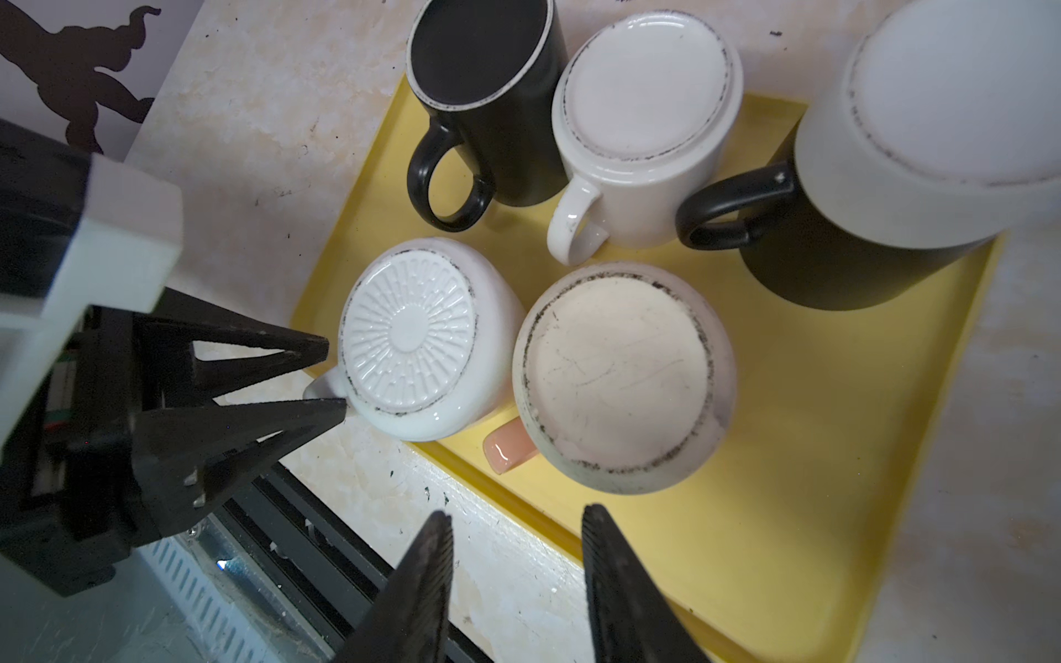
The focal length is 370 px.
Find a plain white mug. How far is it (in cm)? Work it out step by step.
Pixel: (642, 86)
Opposite edges: (554, 136), (725, 141)
Size in pixels = sqrt((725 - 554)^2 + (141 - 136)^2) = 171 px
Physical size ≈ 7.3 cm
Distance = focal length * physical size / size in pixels = 370 * 7.3 / 171 = 15.8 cm
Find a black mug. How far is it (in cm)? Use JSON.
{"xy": [477, 86], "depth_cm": 17.6}
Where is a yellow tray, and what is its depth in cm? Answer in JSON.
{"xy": [804, 459], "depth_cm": 18.4}
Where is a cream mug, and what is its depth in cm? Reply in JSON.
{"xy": [620, 373], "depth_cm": 13.4}
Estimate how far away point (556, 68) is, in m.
0.181
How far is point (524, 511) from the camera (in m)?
0.221
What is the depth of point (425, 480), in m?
0.252
